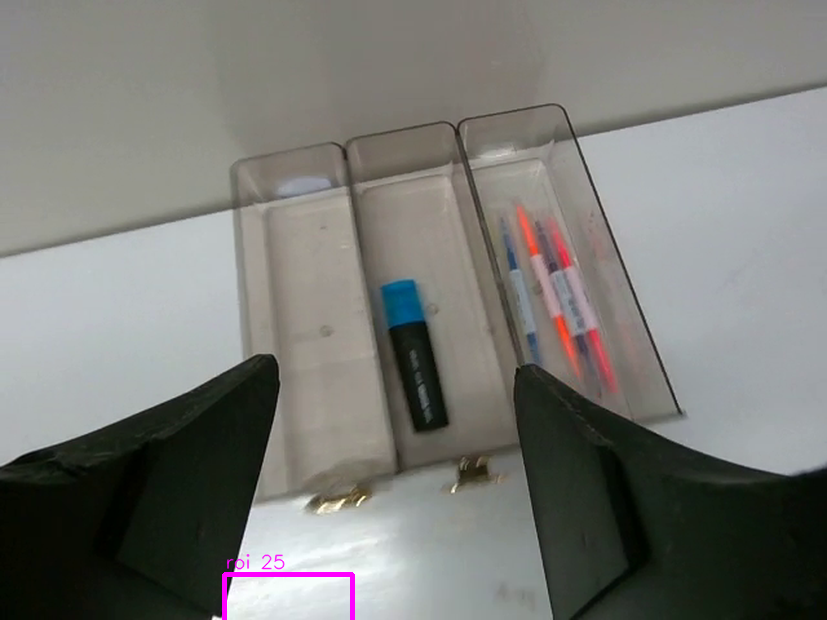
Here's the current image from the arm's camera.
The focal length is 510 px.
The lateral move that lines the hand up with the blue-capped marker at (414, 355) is 0.2 in right.
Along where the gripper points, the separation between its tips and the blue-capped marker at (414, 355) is 4.3 in.
